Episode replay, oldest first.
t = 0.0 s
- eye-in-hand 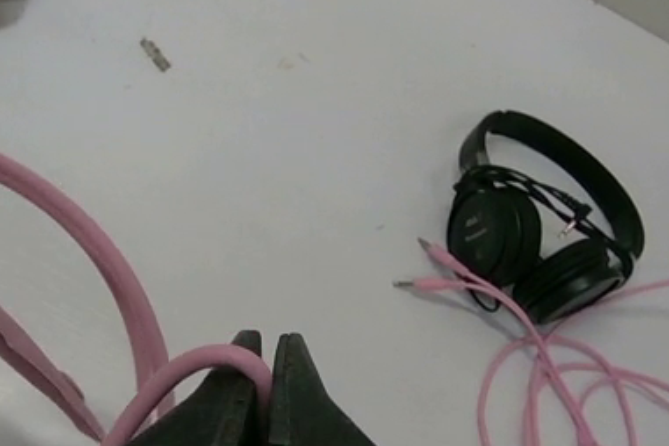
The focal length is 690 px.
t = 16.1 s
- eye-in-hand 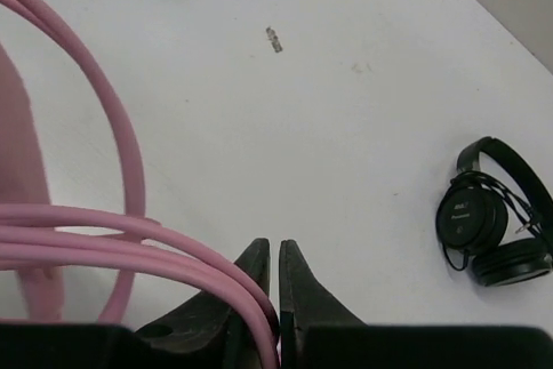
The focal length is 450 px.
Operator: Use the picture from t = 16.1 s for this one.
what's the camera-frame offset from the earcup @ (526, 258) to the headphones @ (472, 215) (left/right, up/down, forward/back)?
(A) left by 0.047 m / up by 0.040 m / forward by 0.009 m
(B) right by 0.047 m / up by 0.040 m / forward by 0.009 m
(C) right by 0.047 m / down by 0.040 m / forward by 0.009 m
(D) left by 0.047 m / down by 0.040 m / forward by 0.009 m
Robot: A
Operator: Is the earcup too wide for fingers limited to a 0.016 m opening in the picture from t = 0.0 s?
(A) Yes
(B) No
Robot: A
